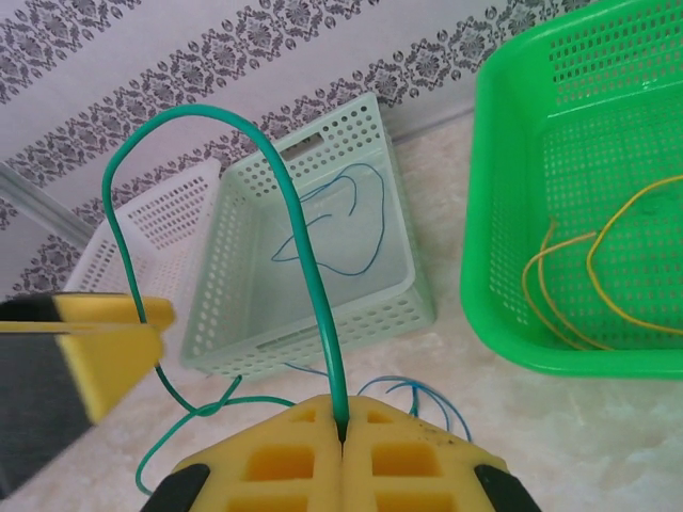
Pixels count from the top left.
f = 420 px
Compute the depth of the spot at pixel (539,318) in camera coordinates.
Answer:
13.3 inches.
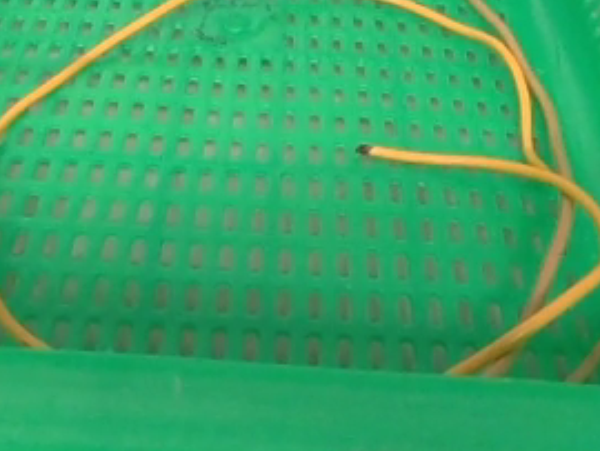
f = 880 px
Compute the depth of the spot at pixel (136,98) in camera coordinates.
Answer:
9.3 inches.
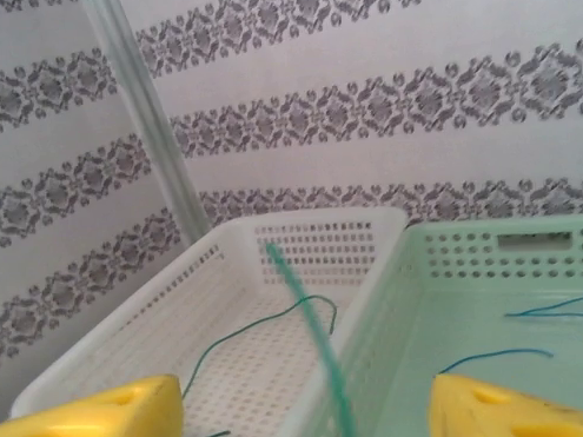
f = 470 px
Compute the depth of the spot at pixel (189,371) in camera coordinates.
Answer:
20.2 inches.
